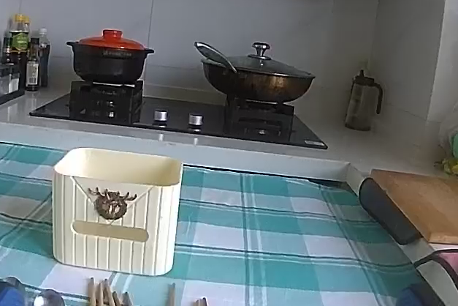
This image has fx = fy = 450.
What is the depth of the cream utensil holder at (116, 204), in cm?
55.4
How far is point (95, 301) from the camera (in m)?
0.48
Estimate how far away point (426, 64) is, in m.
1.07
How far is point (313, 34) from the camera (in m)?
1.47
